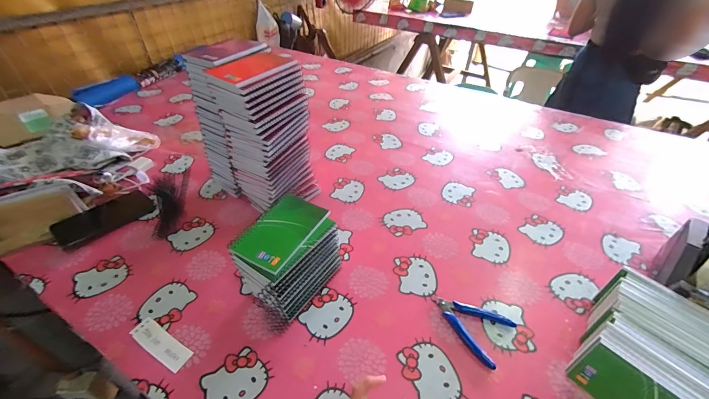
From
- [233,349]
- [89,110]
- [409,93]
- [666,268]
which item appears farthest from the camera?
[409,93]

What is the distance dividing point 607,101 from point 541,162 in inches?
42.45

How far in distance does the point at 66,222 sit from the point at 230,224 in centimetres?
30.2

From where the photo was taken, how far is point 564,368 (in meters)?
0.45

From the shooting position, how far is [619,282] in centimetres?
46.2

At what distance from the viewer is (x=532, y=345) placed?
0.47 m

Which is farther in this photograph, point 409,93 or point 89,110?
point 409,93

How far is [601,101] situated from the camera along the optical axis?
5.044 ft

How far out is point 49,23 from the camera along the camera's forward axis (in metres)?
1.02

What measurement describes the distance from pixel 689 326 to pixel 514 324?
0.675 feet

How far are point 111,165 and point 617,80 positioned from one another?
6.476ft

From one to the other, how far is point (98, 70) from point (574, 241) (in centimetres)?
159.6

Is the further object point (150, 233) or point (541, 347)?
point (150, 233)

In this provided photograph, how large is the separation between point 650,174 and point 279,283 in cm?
99.4

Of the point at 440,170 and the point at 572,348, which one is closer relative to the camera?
the point at 572,348

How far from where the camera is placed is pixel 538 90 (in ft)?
7.55

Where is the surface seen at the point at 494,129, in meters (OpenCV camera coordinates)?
(0.421, -0.211, 0.958)

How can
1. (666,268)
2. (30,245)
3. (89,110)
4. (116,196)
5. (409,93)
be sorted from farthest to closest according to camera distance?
1. (409,93)
2. (89,110)
3. (116,196)
4. (30,245)
5. (666,268)

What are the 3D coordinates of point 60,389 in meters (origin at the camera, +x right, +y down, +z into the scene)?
(-0.720, 0.465, 0.782)

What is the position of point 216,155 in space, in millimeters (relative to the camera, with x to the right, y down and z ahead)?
(-302, -96, 695)

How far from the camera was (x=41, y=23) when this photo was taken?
0.98 m

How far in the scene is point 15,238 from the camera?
0.59m

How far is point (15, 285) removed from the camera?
1.901 feet
